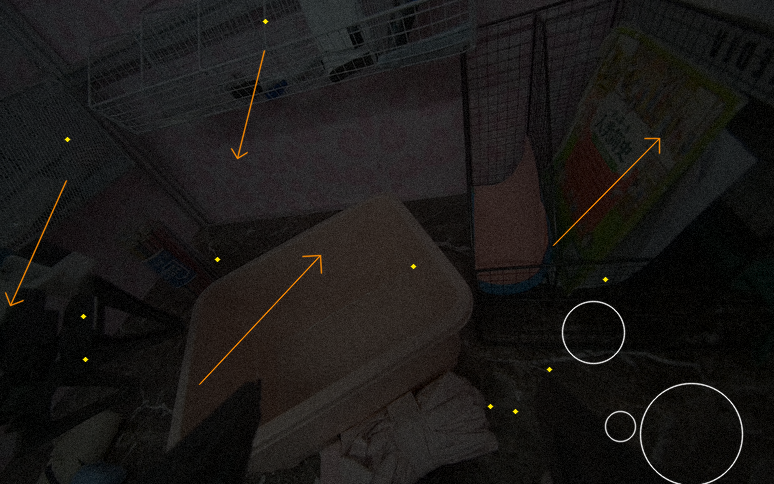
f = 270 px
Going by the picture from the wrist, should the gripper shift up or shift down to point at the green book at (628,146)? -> To aim directly at the green book at (628,146), the end effector must shift, in its own camera frame, up.
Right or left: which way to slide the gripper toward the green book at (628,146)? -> To bring the tool in line with the green book at (628,146), nudge it right.
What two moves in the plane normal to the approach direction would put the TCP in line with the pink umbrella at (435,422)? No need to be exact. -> Centering the claw on the pink umbrella at (435,422) means moving it 4cm to the right and 18cm down.
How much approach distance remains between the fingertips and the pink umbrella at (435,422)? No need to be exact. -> In the pointing direction, the distance still to close between the jaws and the pink umbrella at (435,422) is 10cm.
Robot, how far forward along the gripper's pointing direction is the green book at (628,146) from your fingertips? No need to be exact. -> In the gripper's forward direction, the gap from the tips to the green book at (628,146) measures 23cm.
